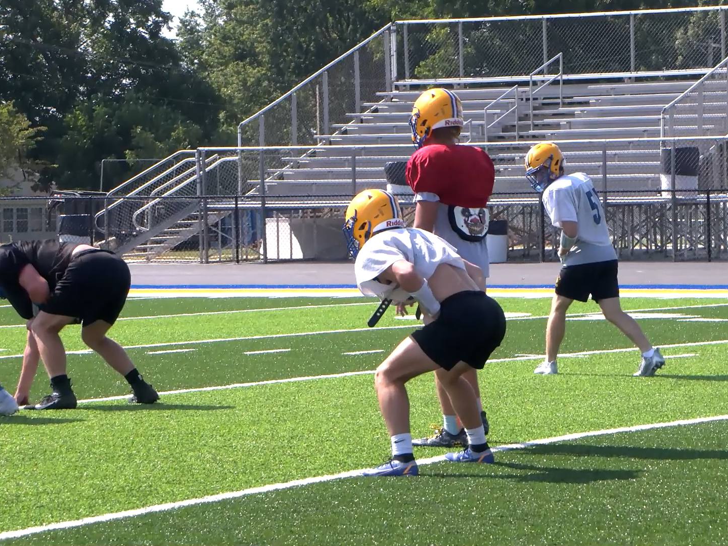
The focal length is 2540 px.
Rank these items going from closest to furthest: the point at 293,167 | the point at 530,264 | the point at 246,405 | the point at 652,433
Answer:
the point at 652,433, the point at 246,405, the point at 530,264, the point at 293,167

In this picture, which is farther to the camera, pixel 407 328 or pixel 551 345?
pixel 407 328

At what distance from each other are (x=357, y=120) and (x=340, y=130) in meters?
1.16

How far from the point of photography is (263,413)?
14818 millimetres

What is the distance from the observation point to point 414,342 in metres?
10.9

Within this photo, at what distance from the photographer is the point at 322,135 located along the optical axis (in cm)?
5678

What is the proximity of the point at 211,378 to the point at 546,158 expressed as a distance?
3.18 meters

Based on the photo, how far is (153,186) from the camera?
7269cm

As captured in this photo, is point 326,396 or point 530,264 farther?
point 530,264

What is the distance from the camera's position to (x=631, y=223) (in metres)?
49.2

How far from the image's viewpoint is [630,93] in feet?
188

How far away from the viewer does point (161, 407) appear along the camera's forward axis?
51.0 feet

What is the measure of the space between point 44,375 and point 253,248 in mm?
36686

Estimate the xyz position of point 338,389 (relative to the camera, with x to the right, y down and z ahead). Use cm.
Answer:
(-17, 77, 1677)

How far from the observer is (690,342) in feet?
71.6

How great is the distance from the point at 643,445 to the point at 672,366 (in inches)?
245

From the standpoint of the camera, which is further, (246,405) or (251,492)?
(246,405)

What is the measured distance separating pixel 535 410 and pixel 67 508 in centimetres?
506

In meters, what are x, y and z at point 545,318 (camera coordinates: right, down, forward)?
(1.92, 0.48, 26.81)

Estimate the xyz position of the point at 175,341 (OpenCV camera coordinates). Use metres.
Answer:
(-1.78, 0.64, 23.91)

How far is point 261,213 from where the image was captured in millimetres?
51705

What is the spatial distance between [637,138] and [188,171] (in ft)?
37.7

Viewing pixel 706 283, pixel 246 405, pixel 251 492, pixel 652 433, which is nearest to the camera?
pixel 251 492
